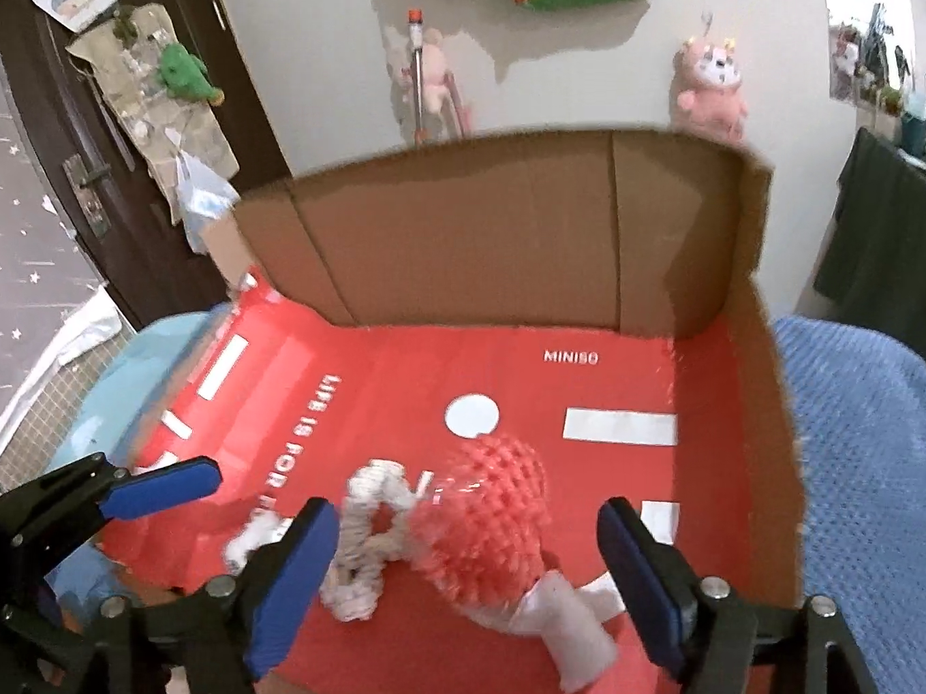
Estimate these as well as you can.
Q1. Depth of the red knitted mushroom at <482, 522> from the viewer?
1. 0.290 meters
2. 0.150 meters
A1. 2

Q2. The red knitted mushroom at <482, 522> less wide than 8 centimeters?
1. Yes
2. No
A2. 1

